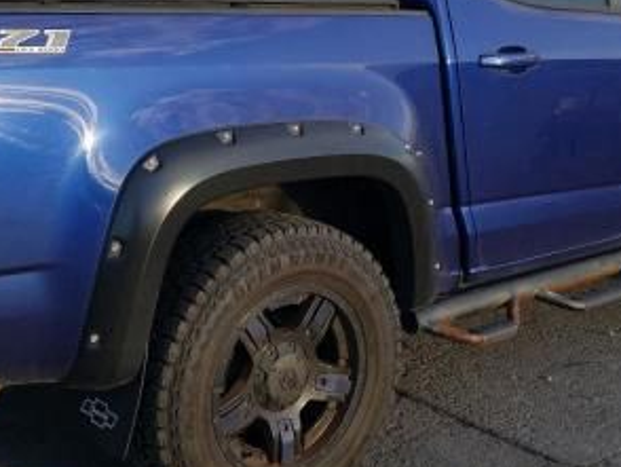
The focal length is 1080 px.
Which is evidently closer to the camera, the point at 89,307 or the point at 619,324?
the point at 89,307

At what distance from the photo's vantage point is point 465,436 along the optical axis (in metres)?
3.70

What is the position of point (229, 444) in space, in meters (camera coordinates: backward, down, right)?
(-2.92, 0.56, -0.22)

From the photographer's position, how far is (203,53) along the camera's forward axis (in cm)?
268

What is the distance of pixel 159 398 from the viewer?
2714mm

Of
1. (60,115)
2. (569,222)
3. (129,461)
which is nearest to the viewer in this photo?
(60,115)

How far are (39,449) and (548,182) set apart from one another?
1.89 meters

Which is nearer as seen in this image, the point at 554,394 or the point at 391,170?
the point at 391,170

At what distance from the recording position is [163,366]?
271cm

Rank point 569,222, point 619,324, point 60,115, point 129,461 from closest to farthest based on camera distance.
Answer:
1. point 60,115
2. point 129,461
3. point 569,222
4. point 619,324

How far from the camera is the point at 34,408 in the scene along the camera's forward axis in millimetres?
3825

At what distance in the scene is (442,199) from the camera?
3328 millimetres

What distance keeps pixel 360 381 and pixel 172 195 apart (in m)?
0.91

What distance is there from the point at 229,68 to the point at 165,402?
852 millimetres

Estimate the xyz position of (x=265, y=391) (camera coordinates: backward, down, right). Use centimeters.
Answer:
(-298, 43, -12)

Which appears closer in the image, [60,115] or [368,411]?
[60,115]

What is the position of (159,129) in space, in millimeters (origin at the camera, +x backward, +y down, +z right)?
(-2576, -248, -362)

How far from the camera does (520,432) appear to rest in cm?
372

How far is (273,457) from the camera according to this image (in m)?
3.03

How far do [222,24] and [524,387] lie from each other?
205 cm

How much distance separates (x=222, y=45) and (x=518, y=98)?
1145mm

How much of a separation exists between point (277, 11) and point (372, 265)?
76 centimetres

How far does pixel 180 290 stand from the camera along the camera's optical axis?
2749mm
